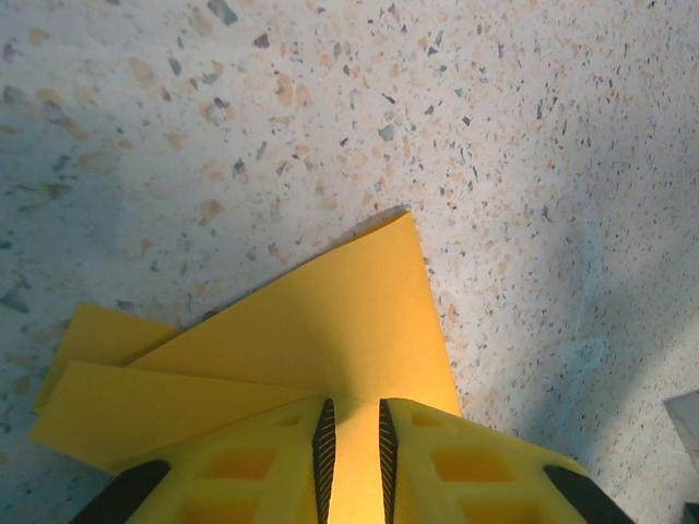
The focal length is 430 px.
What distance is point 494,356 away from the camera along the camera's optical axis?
133 mm

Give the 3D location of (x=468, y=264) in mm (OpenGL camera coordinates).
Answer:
(33, -1, -118)

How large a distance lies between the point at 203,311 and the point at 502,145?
92mm

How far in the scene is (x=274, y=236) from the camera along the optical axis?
8.1cm

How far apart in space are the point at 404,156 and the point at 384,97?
0.045ft

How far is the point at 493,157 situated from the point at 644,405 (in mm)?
197

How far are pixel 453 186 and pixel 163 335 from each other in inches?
3.02

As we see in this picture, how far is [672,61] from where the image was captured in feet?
0.60

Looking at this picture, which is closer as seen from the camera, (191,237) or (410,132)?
(191,237)

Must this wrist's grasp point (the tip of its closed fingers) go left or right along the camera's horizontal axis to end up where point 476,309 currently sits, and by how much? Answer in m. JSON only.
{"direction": "right", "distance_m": 0.036}

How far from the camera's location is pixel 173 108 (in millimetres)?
67

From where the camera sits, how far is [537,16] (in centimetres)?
12.1

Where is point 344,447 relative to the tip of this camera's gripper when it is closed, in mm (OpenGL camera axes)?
(-2, -10, -7)

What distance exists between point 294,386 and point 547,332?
103 mm

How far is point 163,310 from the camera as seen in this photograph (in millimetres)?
71

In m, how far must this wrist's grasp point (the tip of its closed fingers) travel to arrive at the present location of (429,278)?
0.04

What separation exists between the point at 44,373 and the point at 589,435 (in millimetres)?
208

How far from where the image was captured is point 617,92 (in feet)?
0.52

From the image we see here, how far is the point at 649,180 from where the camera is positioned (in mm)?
187

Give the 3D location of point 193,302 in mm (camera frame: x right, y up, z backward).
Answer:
(-27, -7, -74)

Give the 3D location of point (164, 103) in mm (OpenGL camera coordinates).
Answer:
(-29, 25, -66)

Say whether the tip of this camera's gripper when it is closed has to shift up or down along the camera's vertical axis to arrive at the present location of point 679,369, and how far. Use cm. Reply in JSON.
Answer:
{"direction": "down", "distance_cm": 3.3}

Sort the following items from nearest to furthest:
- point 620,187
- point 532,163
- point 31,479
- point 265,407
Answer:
point 31,479, point 265,407, point 532,163, point 620,187

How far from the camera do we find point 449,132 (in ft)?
0.35

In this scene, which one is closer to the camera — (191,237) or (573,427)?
(191,237)

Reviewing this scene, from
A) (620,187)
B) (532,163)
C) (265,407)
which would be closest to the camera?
(265,407)

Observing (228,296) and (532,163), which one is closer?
(228,296)
